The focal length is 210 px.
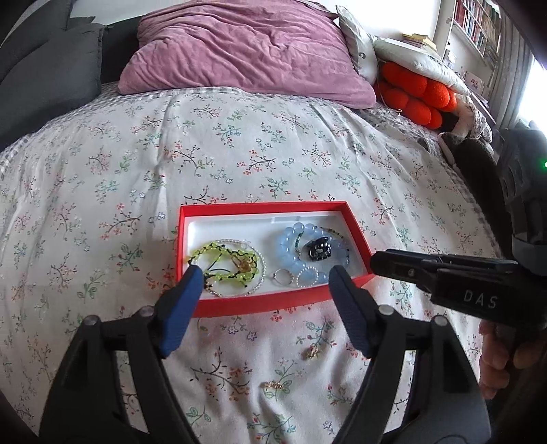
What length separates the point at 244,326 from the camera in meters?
0.18

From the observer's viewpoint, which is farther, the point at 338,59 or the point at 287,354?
the point at 338,59

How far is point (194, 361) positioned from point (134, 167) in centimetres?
27.6

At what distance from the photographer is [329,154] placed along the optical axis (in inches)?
14.22

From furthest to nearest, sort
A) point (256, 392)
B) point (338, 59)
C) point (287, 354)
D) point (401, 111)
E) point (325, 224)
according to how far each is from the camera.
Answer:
point (401, 111), point (338, 59), point (325, 224), point (287, 354), point (256, 392)

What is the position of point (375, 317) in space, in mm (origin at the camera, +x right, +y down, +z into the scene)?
(45, 41, 69)

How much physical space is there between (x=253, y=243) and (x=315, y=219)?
0.07m

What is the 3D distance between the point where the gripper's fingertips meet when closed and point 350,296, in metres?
0.06

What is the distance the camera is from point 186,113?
333 mm

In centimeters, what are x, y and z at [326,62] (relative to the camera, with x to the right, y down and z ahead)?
(19.6, -48.4, 51.8)

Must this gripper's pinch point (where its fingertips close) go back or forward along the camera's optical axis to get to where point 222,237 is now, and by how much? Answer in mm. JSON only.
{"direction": "forward", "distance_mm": 64}

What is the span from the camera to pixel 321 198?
293 mm

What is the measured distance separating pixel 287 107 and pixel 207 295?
397mm

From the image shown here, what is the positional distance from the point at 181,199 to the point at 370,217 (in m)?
0.27

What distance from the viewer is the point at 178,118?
0.32 m

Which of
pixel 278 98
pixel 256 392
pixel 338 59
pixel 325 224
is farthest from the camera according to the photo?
pixel 338 59

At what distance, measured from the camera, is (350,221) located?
21.7cm

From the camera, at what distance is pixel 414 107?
0.60 metres

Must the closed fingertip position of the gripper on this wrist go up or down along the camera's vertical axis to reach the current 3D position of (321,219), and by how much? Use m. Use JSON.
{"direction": "up", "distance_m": 0.030}

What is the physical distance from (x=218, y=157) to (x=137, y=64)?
42.2cm

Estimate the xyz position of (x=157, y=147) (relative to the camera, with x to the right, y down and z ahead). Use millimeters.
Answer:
(-168, -106, 288)

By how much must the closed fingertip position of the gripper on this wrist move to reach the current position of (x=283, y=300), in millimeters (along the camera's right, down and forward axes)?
(16, 37, 36)

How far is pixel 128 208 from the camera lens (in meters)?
0.23

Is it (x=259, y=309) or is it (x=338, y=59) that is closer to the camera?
(x=259, y=309)

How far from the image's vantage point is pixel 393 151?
1.325ft

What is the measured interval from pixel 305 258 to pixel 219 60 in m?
0.54
